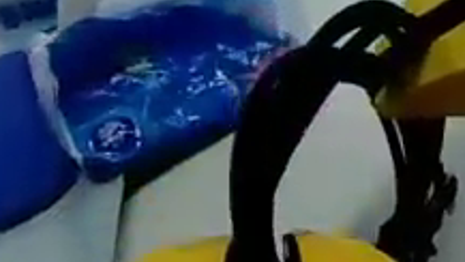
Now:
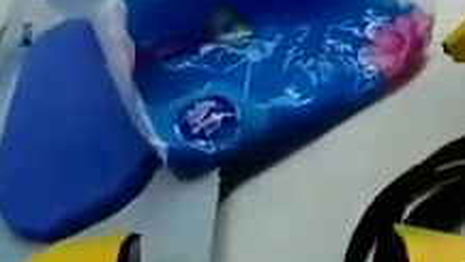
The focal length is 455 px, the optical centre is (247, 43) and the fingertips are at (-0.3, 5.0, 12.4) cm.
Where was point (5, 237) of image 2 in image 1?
out of view
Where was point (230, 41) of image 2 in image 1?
[134, 73]
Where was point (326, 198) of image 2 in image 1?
[208, 193]
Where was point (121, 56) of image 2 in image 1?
[47, 89]
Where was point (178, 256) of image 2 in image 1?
[92, 239]
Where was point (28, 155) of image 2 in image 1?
out of view
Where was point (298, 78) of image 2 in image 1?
[189, 100]
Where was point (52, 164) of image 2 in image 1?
[0, 171]
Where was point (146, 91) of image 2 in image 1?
[68, 114]
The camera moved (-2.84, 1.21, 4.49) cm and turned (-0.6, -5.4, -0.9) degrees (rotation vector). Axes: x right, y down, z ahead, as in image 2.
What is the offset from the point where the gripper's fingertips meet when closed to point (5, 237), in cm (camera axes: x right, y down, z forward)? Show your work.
In image 1: out of view, so can't triangulate
Depth by eye ≈ 14.1 cm
Right of the camera ≈ -9.0 cm
Down from the camera ≈ 7.2 cm
Offset = (right, down, depth) - fingertips = (-9.0, 7.2, 14.1) - (-0.3, 5.0, 12.4) = (-8.7, 2.2, 1.7) cm
Between the fingers? no
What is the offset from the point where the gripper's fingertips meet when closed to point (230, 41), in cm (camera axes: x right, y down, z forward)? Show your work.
In image 1: (134, 73)
Lens distortion: small
Corrected for the turn = (134, 73) rotated by (0.6, 5.4, 0.9) degrees = (178, 66)
Parallax in x = 178 - 230 = -52 px
Pixels from centre = 178 - 247 = -69 px
Depth = (focal length * move right - pixels from centre * move ahead) / parallax = (455 * (-2.84) - (-69) * 4.49) / (-52) = (-1292.2 - (-309.81)) / (-52) = -982.39 / (-52) = 18.9 cm
Right of the camera = (x - centre x) * depth / focal length = (230 - 247) * 18.9 / 455 = -0.7 cm
Down from the camera = (y - centre y) * depth / focal length = (41 - 43) * 18.9 / 455 = -0.1 cm
Offset = (right, down, depth) - fingertips = (-0.7, -0.1, 18.9) - (-0.3, 5.0, 12.4) = (-0.4, -5.1, 6.5) cm
Between the fingers? no
